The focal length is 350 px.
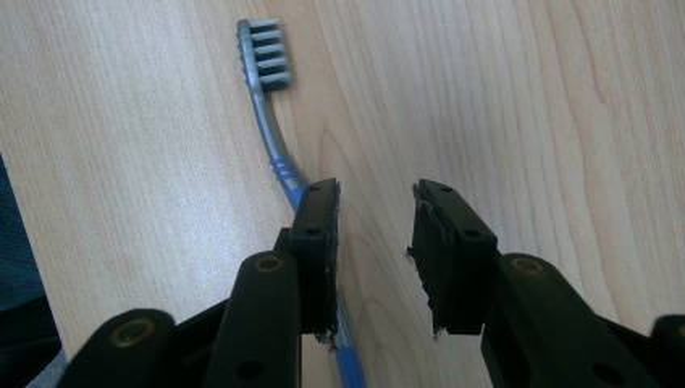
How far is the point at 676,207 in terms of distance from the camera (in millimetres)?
167

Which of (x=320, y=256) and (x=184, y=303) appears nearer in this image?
(x=320, y=256)

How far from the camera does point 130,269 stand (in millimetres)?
144

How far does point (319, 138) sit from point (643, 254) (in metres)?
0.163

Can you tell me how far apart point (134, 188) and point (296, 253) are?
0.102 meters

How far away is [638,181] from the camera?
0.541 ft

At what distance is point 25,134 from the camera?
13.9 cm

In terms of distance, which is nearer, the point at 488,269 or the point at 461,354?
the point at 488,269

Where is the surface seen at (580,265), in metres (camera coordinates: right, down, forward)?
(0.112, 0.034, 0.163)

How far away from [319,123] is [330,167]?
0.019m

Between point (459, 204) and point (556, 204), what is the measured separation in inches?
3.96

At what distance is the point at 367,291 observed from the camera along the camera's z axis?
0.504ft

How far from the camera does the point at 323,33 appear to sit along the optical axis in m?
0.149

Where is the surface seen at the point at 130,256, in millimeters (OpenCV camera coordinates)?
(-87, 26, 144)

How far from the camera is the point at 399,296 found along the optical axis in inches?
6.11

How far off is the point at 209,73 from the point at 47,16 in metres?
0.065

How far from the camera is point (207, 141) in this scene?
14.5 centimetres

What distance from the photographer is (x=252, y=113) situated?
0.147 meters

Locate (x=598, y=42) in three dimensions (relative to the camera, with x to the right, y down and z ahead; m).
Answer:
(0.118, -0.070, 0.161)
